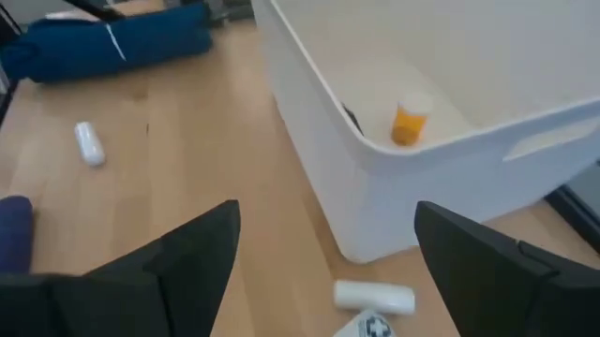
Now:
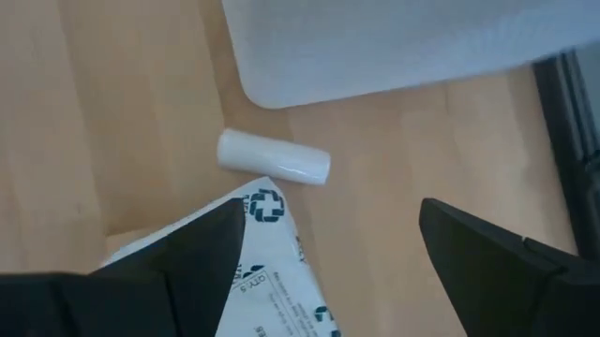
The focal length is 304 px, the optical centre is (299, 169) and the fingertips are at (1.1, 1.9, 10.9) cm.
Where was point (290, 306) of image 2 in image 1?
out of view
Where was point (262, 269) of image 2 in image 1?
out of view
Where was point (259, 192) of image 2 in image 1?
[370, 318]
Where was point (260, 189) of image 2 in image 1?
[371, 316]
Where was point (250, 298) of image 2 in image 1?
out of view
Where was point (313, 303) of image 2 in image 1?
out of view
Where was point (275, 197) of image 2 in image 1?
[381, 322]
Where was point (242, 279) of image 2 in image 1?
out of view
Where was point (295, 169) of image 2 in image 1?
[390, 303]
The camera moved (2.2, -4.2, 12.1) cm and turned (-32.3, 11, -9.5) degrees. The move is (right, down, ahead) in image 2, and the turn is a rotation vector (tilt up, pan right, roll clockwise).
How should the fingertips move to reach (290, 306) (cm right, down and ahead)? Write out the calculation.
Same point in image 1: out of view, so can't triangulate
Estimated depth ≈ 17.0 cm
Right of the camera = (x - centre x) * depth / focal length = (290 - 299) * 17.0 / 304 = -0.5 cm
Down from the camera = (y - centre y) * depth / focal length = (306 - 169) * 17.0 / 304 = 7.7 cm
From the fingertips = (right, down, depth) - fingertips = (-0.5, 7.7, 17.0) - (1.1, 1.9, 10.9) = (-1.6, 5.8, 6.1) cm
Would closing now pinch that exact spot? no
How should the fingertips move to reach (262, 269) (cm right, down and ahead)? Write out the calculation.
Same point in image 1: out of view, so can't triangulate
Estimated depth ≈ 17.2 cm
Right of the camera = (x - centre x) * depth / focal length = (262 - 299) * 17.2 / 304 = -2.1 cm
Down from the camera = (y - centre y) * depth / focal length = (269 - 169) * 17.2 / 304 = 5.7 cm
From the fingertips = (right, down, depth) - fingertips = (-2.1, 5.7, 17.2) - (1.1, 1.9, 10.9) = (-3.2, 3.8, 6.3) cm
Would closing now pinch that exact spot? no
